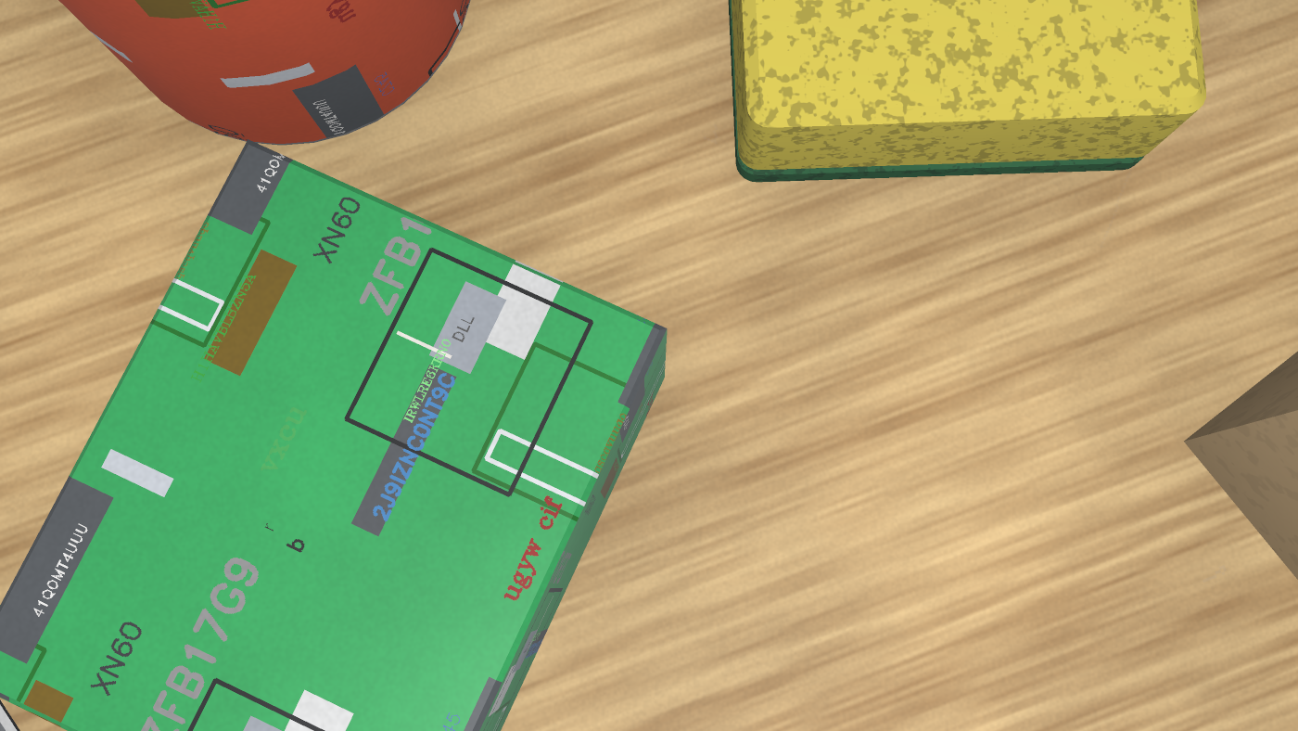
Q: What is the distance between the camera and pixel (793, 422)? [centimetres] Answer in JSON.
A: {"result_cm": 22.8}
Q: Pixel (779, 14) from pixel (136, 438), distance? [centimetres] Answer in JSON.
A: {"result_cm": 11.4}
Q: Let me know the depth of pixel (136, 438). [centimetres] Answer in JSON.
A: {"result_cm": 18.1}
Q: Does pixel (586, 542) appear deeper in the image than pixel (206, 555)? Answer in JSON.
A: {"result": true}
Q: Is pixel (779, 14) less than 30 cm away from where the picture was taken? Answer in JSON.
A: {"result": true}
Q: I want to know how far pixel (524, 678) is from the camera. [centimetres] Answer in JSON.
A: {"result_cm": 21.8}
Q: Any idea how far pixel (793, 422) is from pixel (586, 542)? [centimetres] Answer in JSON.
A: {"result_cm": 4.1}
